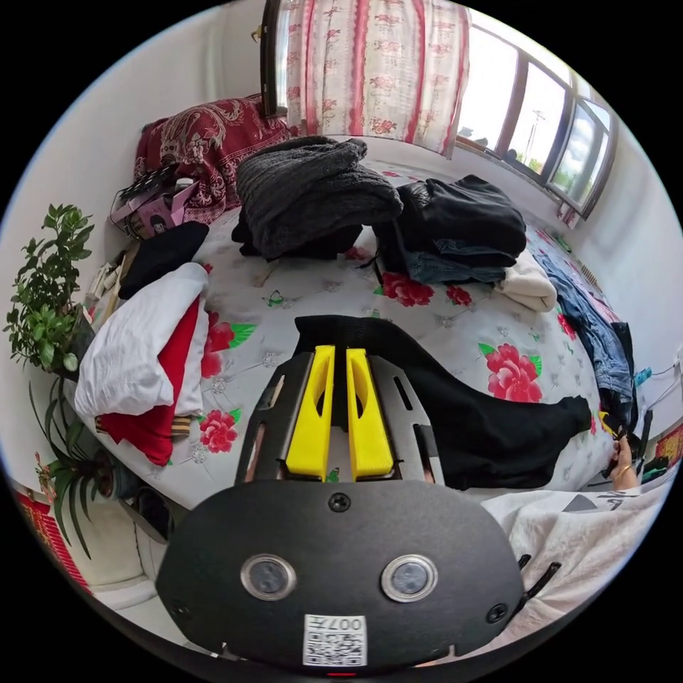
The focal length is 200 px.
So how far away from us is the surface at (338, 227) in this picture (inches)? Number only.
13.7
What distance separates the surface at (472, 196) from the surface at (441, 314) (inches)? Number only.
10.8
Checking: how far is the surface at (441, 314) from my camera right now (inches)? Number only.
15.6
Estimate how far from the lens the surface at (262, 209) is. Measure in inches. Number only.
10.9
Depth to the surface at (472, 196), please. Measure in inches. Number only.
11.8
